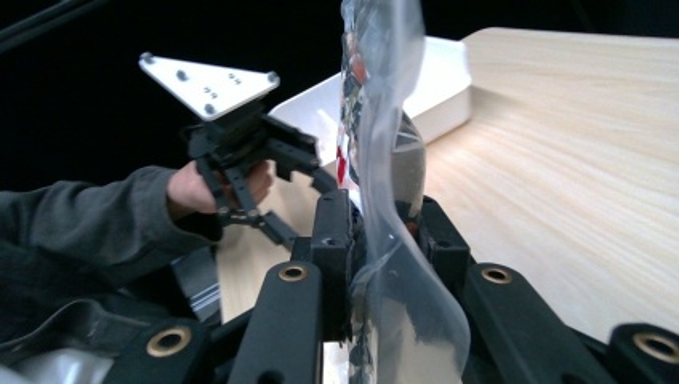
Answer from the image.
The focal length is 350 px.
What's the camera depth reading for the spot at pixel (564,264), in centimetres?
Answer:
Approximately 24.5 centimeters.
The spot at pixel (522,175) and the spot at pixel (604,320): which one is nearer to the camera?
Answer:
The spot at pixel (604,320).
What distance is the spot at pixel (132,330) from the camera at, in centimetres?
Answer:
Approximately 37.9 centimeters.
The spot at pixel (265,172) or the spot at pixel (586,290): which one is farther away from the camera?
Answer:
The spot at pixel (265,172).
